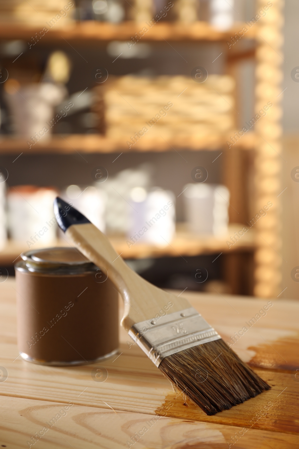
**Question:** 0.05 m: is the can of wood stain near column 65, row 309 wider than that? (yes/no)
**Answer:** yes

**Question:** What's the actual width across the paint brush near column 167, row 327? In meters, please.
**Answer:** That'd be about 0.048 m.

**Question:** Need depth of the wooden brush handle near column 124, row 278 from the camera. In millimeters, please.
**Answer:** Roughly 536 mm.

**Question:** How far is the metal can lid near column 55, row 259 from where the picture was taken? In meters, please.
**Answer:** Looks like 0.560 m.

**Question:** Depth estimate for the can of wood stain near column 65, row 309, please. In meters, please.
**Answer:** Depth: 0.545 m.

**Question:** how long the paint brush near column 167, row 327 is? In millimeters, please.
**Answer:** I'd say 203 mm.

